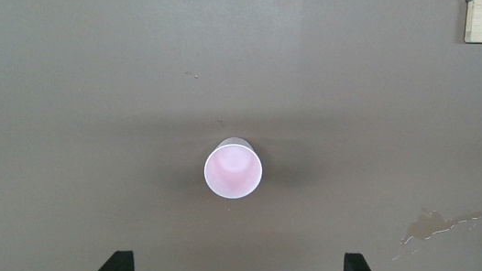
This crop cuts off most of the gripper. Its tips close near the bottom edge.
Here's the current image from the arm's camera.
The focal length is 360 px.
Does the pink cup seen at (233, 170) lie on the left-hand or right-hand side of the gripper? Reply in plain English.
Aligning the TCP with the pink cup seen at (233, 170) requires a shift to the left.
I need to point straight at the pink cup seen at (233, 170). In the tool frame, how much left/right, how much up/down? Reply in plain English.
In gripper coordinates, pointing the fingers straight at the pink cup seen at (233, 170) calls for a shift of 0.037 meters left and 0.040 meters down.
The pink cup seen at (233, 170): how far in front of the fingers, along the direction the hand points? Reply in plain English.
For the fingertips to be even with the pink cup seen at (233, 170), the arm must advance 0.387 meters.
